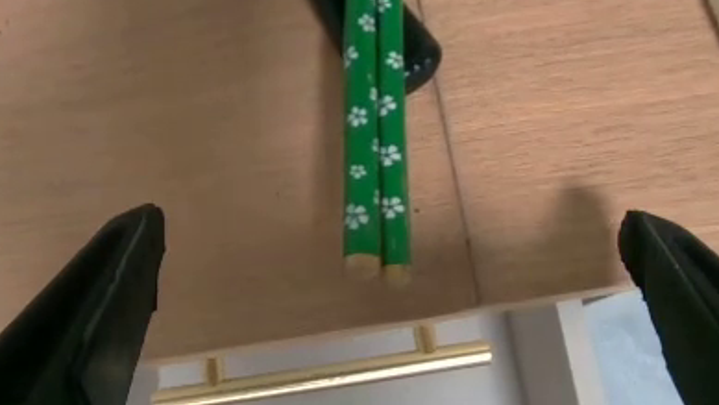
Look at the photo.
How far does point <87, 350> lie from the point of view of this shot?
A) 14.2 centimeters B) 4.7 centimeters C) 8.2 centimeters D) 2.7 centimeters
C)
How far from point <176, 198> is point <610, 110>?
A) 11.2 centimeters B) 7.2 centimeters
A)
depth from camera for point <176, 198>
A) 4.7 centimeters B) 15.3 centimeters C) 7.0 centimeters D) 10.4 centimeters
B)
How far from the camera would you say point <557, 326> is?
A) 74.9 centimeters B) 43.6 centimeters
B)
Point <374, 228> or point <610, 110>, farther from camera?
A) point <610, 110> B) point <374, 228>
A)
